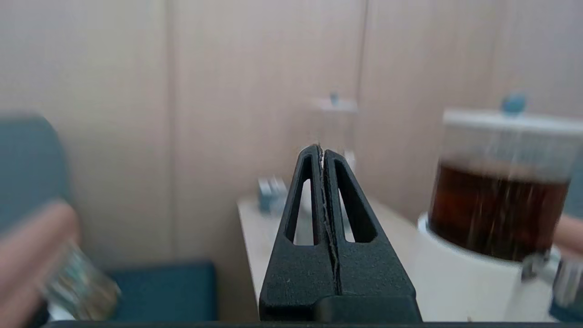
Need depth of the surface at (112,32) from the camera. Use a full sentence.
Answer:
The distance from the camera to the surface at (112,32) is 1.043 metres.
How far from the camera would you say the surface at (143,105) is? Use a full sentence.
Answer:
The distance from the camera to the surface at (143,105) is 1.136 metres.
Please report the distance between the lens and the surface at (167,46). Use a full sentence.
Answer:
The surface at (167,46) appears at a camera distance of 1.113 metres.
